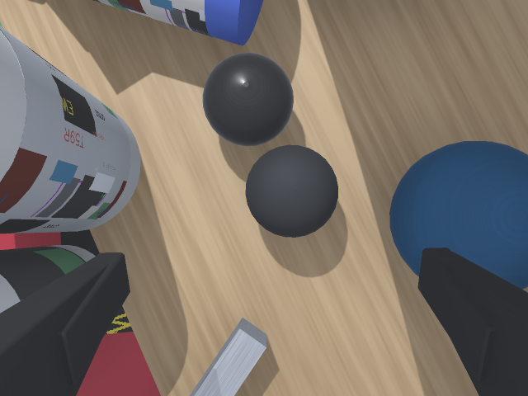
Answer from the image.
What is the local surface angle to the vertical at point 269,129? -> 26 degrees
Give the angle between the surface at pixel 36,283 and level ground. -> 90 degrees
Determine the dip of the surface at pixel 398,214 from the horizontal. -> 83 degrees
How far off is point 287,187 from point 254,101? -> 39 millimeters
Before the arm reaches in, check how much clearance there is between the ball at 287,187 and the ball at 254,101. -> 5 millimeters
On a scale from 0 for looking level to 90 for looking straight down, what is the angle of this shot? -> 86 degrees
